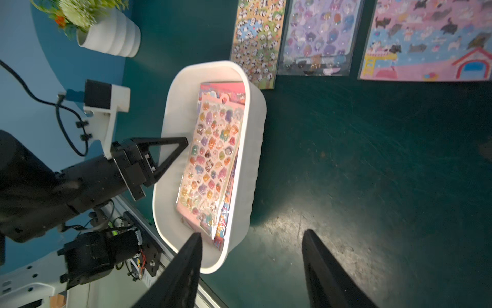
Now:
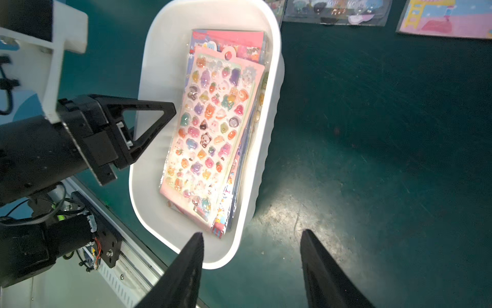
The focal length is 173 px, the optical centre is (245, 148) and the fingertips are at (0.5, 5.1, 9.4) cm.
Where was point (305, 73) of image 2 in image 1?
[296, 111]
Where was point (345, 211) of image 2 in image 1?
[336, 220]
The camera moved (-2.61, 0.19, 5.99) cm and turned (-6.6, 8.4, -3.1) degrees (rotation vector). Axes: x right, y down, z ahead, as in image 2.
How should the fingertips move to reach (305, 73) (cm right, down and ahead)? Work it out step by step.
Same point in image 1: (296, 111)
Lens distortion: small
Corrected for the turn = (296, 111) rotated by (6.6, -8.4, 3.1) degrees = (273, 93)
Shift in x = 273 − 305 = -32 px
Pixels from centre = 273 − 245 = 28 px
Depth = (focal length × move right − pixels from centre × move ahead) ÷ shift = (173 × (-2.61) − 28 × 5.99) ÷ (-32) = (-451.53 − 167.72) ÷ (-32) = -619.25 ÷ (-32) = 19.4 cm
Right of the camera ≈ 6.8 cm
Down from the camera ≈ -7.9 cm
From the fingertips = (right, down, depth) − fingertips = (6.8, -7.9, 19.4) − (0.5, 5.1, 9.4) = (6.3, -13.0, 10.0) cm
Between the fingers? no
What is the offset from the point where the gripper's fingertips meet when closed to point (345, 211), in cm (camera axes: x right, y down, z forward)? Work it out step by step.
Same point in image 1: (336, 220)
Lens distortion: small
Corrected for the turn = (336, 220) rotated by (6.6, -8.4, 3.1) degrees = (300, 198)
Shift in x = 300 − 345 = -45 px
Pixels from centre = 300 − 245 = 55 px
Depth = (focal length × move right − pixels from centre × move ahead) ÷ shift = (173 × (-2.61) − 55 × 5.99) ÷ (-45) = (-451.53 − 329.45) ÷ (-45) = -780.98 ÷ (-45) = 17.4 cm
Right of the camera ≈ 10.2 cm
Down from the camera ≈ 5.9 cm
From the fingertips = (right, down, depth) − fingertips = (10.2, 5.9, 17.4) − (0.5, 5.1, 9.4) = (9.7, 0.8, 8.0) cm
Between the fingers? no
